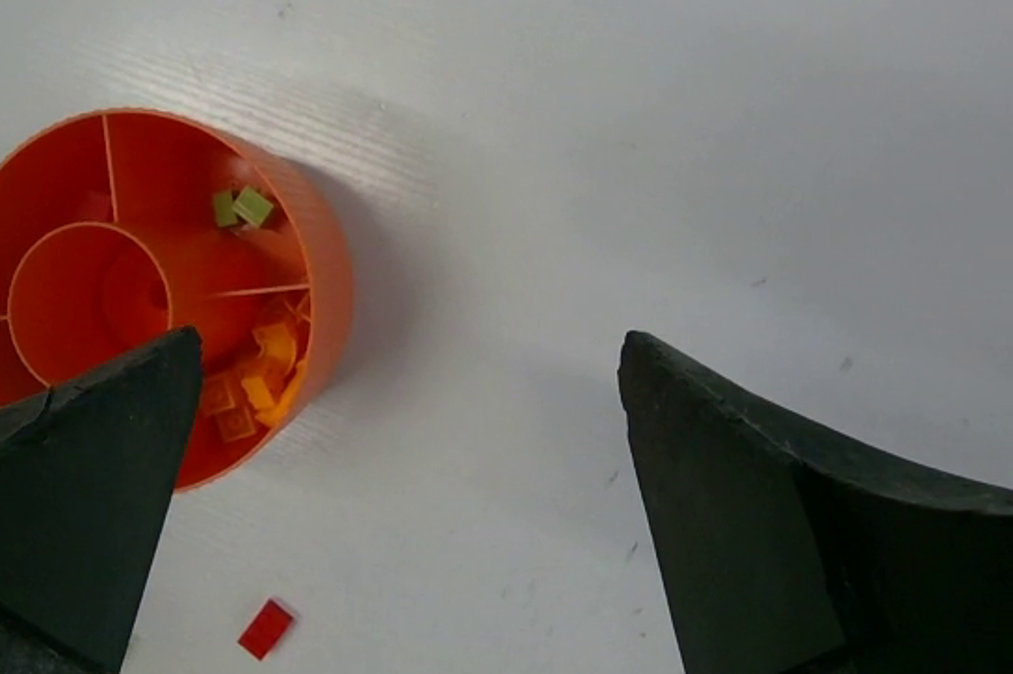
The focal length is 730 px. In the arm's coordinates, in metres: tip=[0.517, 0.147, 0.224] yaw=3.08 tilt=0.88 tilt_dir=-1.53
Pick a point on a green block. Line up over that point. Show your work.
Green block: at (251, 205)
Spot straight below the gripper: (477, 295)
Error right in the image ≈ -0.097 m
Error up in the image ≈ 0.041 m
Image right, in the arm's axes = (cos(yaw), sin(yaw)) = (cos(3.08), sin(3.08)) = (-0.998, 0.062)
Image up, in the arm's axes = (-sin(yaw), cos(yaw)) = (-0.062, -0.998)
Move = error right × image right + error up × image up = -0.097 × (-0.998, 0.062) + 0.041 × (-0.062, -0.998) = (0.094, -0.047) m
New position = tip + move = (0.517, 0.147) + (0.094, -0.047) = (0.611, 0.100) m
Distance to move = √(0.094² + (-0.047)²) = 0.105 m
Already lined up (within 0.02 m)? 0.105 ≥ 0.02, so no
